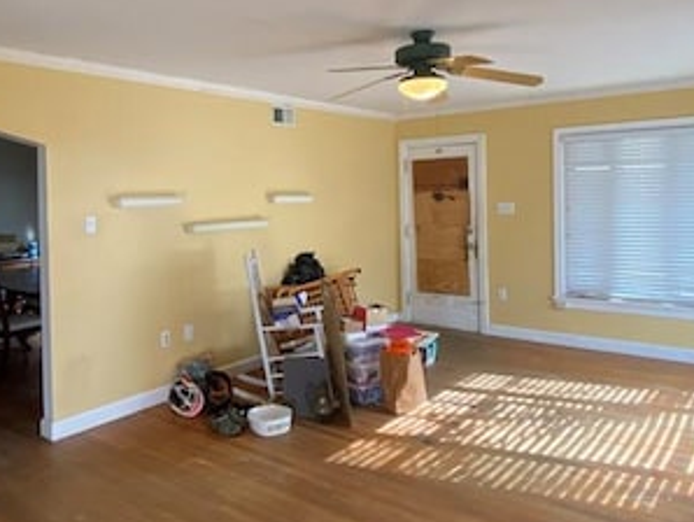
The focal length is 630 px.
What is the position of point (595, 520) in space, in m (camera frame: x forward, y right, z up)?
(3.22, 1.11, -1.18)

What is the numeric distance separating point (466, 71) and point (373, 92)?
2.09m

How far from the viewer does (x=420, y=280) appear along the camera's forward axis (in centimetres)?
730

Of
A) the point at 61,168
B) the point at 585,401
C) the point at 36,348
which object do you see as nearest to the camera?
the point at 61,168

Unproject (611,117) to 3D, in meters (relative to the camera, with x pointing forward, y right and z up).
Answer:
(5.94, 2.33, 1.33)

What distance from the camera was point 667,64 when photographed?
481 centimetres

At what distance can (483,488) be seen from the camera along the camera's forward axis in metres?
3.49

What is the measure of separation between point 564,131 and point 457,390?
2743mm

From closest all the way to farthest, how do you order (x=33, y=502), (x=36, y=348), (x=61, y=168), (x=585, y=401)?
(x=33, y=502) → (x=61, y=168) → (x=585, y=401) → (x=36, y=348)

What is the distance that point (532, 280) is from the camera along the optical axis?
6.56 m

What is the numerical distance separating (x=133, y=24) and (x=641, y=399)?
14.1ft

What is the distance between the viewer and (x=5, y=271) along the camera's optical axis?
6129mm

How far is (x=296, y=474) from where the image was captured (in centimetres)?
359

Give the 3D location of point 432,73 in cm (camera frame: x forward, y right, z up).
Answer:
(345, 44, 104)

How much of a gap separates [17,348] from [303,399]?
352 centimetres

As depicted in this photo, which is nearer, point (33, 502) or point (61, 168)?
point (33, 502)

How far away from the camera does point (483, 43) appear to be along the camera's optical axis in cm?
385

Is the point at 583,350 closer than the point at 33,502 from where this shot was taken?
No

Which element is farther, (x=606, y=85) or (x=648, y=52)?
(x=606, y=85)

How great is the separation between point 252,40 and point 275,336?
2.38m

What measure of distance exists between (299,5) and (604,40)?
205cm

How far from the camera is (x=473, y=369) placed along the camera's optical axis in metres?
5.68

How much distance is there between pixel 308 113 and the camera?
236 inches
